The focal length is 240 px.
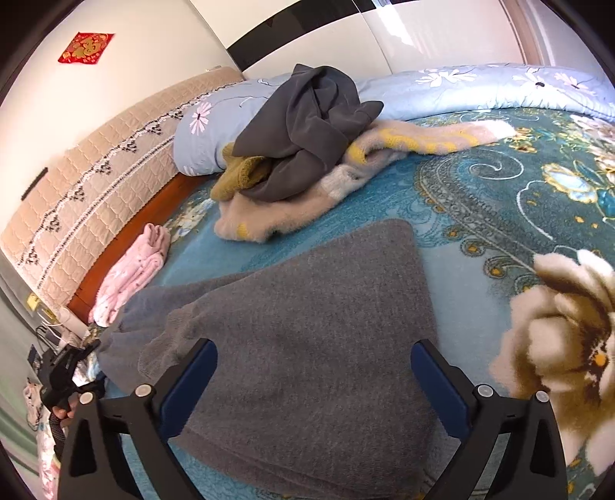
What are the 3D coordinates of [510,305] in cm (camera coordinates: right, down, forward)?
(12.5, 2.2, 10.7)

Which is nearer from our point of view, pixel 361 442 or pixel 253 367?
pixel 361 442

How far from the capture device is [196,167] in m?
0.849

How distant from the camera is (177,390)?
0.219 feet

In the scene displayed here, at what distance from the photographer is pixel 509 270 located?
0.399 ft

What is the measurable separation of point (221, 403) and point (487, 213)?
0.870ft

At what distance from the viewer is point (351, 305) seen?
0.479 feet

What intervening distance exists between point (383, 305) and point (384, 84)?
2.480 feet

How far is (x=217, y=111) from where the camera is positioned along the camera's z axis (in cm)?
71.1

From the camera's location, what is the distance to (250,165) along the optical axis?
0.326 meters

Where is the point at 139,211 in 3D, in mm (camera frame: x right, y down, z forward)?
(-736, -250, 790)

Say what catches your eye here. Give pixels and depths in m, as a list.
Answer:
- folded pink garment (130, 269): 0.472 m
- teal blanket (461, 215): 0.179 m

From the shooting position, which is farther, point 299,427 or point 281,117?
point 281,117

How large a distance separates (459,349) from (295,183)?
26.9 cm

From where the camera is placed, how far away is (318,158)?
0.264 meters

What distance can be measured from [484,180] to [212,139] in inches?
34.19

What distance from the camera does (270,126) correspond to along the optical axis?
33.6 cm

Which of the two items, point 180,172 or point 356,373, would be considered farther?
point 180,172
